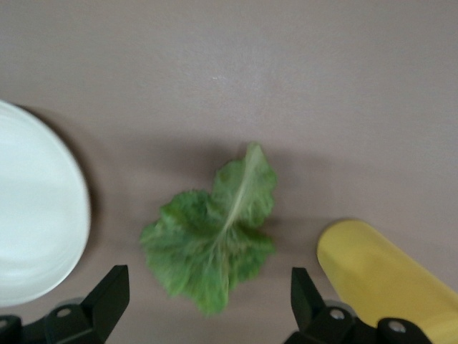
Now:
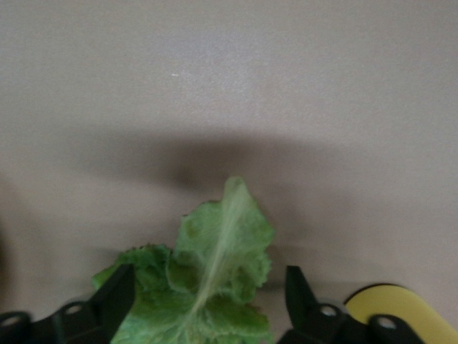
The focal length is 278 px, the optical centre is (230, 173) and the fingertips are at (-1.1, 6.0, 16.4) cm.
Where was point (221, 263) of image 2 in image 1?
[243, 197]
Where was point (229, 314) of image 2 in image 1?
[247, 233]
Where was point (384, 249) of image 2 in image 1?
[349, 194]
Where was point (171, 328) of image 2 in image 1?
[209, 242]
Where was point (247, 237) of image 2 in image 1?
[260, 179]
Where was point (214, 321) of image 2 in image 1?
[237, 237]
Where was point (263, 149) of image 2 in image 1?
[270, 127]
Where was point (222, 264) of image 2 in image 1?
[243, 198]
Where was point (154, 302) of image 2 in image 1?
[197, 227]
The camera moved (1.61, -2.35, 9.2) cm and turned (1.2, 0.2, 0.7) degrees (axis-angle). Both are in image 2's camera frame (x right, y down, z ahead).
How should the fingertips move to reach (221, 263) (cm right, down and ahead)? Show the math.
Match in image 1: (243, 197)
Lens distortion: small
With the camera's turn undone = (243, 197) rotated by (-1.2, -0.2, -0.7) degrees = (242, 203)
Disparity in y = 203 - 263 = -60 px
Pixels from centre = 203 - 173 = 30 px
Depth = (focal length * move down - pixels from centre * move ahead) / disparity = (278 * (-2.35) - 30 * 9.2) / (-60) = (-653.3 - 276) / (-60) = -929.3 / (-60) = 15.5 cm
Right of the camera = (x - centre x) * depth / focal length = (221 - 230) * 15.5 / 278 = -0.5 cm
Down from the camera = (y - centre y) * depth / focal length = (263 - 173) * 15.5 / 278 = 5.0 cm
Offset = (right, down, depth) - fingertips = (-0.5, 5.0, 15.5) - (-1.1, 6.0, 16.4) = (0.6, -1.0, -0.9) cm
Would the fingertips close on that exact spot? yes
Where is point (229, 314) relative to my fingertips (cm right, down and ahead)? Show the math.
Match in image 1: (247, 233)
Lens distortion: small
With the camera's turn undone = (247, 233) rotated by (-1.2, -0.2, -0.7) degrees = (247, 239)
Disparity in y = 239 - 314 = -75 px
Pixels from centre = 239 - 173 = 66 px
Depth = (focal length * move down - pixels from centre * move ahead) / disparity = (278 * (-2.35) - 66 * 9.2) / (-75) = (-653.3 - 607.2) / (-75) = -1260.5 / (-75) = 16.8 cm
Right of the camera = (x - centre x) * depth / focal length = (229 - 230) * 16.8 / 278 = -0.1 cm
Down from the camera = (y - centre y) * depth / focal length = (314 - 173) * 16.8 / 278 = 8.5 cm
Offset = (right, down, depth) - fingertips = (-0.1, 8.5, 16.8) - (-1.1, 6.0, 16.4) = (1.0, 2.5, 0.4) cm
Would the fingertips close on that exact spot? no
